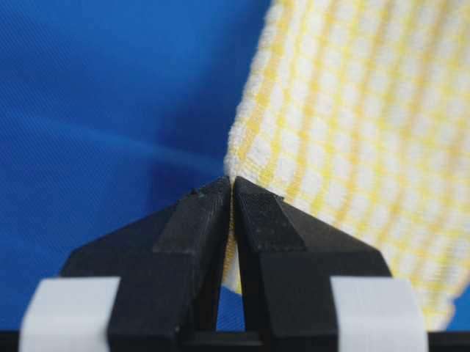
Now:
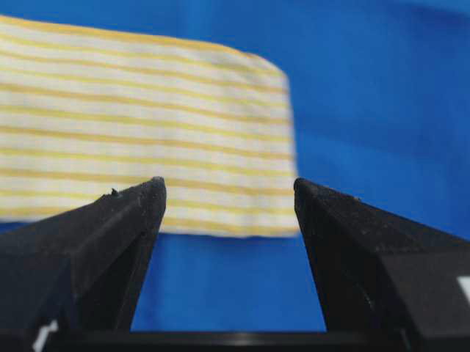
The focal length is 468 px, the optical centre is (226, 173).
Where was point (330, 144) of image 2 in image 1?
out of view
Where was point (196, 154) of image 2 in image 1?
out of view
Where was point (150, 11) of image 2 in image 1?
out of view
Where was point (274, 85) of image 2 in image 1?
out of view
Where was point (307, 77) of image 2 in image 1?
out of view
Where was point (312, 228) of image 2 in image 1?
on the gripper
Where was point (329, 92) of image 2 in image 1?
out of view
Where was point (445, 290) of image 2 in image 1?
on the gripper
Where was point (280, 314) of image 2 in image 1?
out of view
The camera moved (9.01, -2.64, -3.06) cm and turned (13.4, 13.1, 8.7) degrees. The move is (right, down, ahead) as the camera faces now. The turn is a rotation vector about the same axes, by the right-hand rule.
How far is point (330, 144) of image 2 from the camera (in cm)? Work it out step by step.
Match in image 1: out of view, so can't triangulate
Estimated depth ≈ 34.7 cm
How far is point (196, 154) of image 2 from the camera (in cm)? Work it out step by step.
Match in image 1: out of view, so can't triangulate
Estimated depth ≈ 31.4 cm
